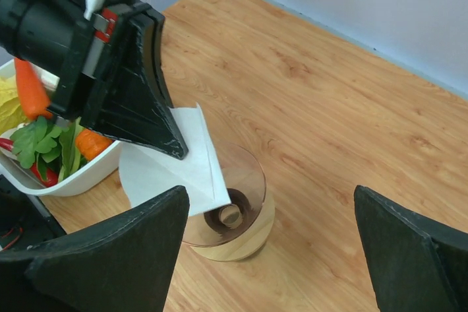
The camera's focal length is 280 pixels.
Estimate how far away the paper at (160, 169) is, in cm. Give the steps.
Real size ≈ 8.6 cm
Opposite edges: (121, 183), (215, 151)
Apparent size = sqrt((215 - 121)^2 + (183 - 151)^2) = 99 px
Distance = focal length * real size / apparent size = 280 * 8.6 / 99 = 24.3 cm
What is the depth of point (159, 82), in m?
0.231
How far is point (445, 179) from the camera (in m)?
0.507
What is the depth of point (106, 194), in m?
0.527
